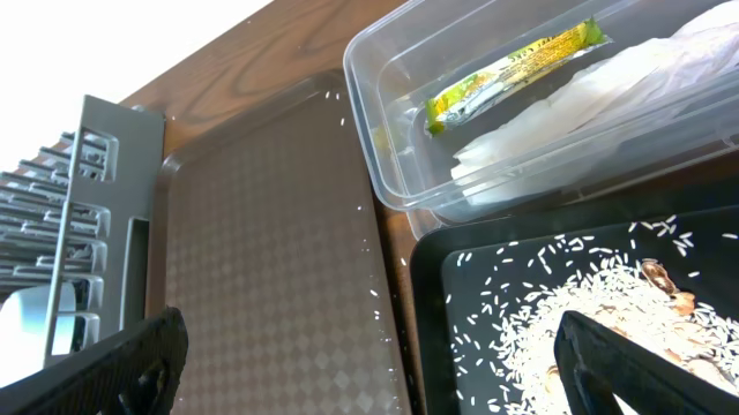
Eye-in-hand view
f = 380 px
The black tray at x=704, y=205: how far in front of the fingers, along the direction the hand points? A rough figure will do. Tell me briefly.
I'd say 13 centimetres.

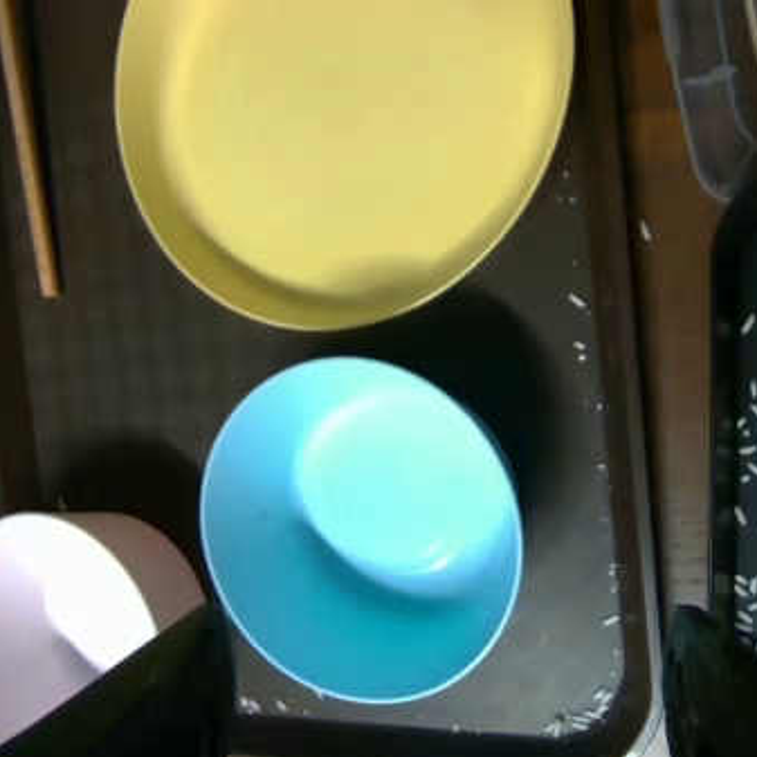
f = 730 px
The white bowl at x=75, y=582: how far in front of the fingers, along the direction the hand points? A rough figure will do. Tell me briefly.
I'd say 20 centimetres.

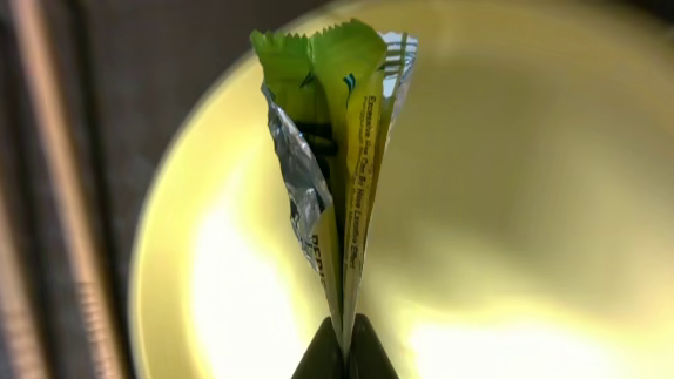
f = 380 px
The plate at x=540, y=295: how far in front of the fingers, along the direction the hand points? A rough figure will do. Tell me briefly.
I'd say 2 centimetres.

